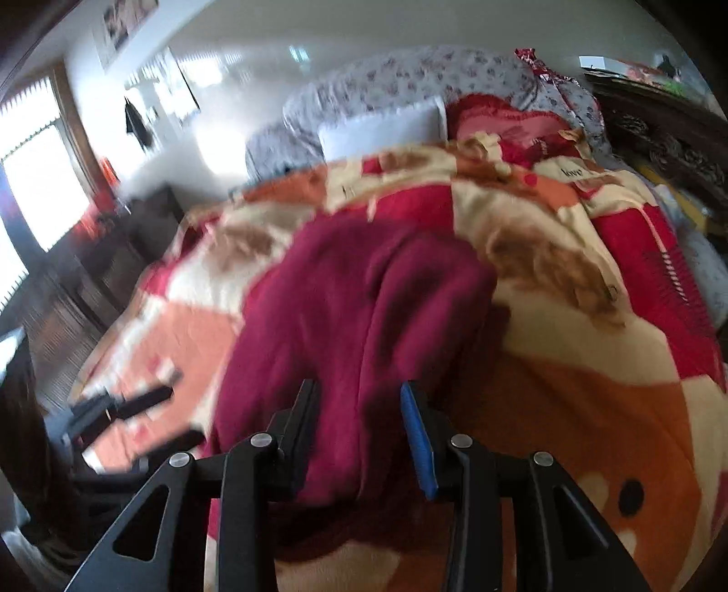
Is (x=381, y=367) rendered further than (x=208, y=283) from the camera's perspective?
No

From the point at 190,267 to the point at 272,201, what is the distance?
0.222m

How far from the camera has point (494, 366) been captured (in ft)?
0.622

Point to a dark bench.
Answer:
(114, 255)

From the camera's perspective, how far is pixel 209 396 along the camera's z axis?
0.288m

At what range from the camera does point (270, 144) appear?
0.868 meters

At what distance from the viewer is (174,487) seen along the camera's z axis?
0.163 ft

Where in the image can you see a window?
[32,191]

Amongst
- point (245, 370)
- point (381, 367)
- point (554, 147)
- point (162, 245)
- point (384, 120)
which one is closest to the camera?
point (381, 367)

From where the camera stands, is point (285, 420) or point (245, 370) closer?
point (285, 420)

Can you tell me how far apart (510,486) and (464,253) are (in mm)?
159

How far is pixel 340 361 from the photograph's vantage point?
15.8 centimetres

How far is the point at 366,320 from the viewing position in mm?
168

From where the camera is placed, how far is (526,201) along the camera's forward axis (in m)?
0.322

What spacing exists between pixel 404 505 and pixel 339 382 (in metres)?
0.100

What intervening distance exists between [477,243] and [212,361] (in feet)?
1.196

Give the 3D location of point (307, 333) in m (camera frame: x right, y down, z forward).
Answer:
(-0.032, 0.012, 0.172)

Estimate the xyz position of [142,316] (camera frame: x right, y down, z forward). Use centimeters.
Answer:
(-46.2, 0.6, 46.4)

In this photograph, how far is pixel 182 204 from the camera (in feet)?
5.161
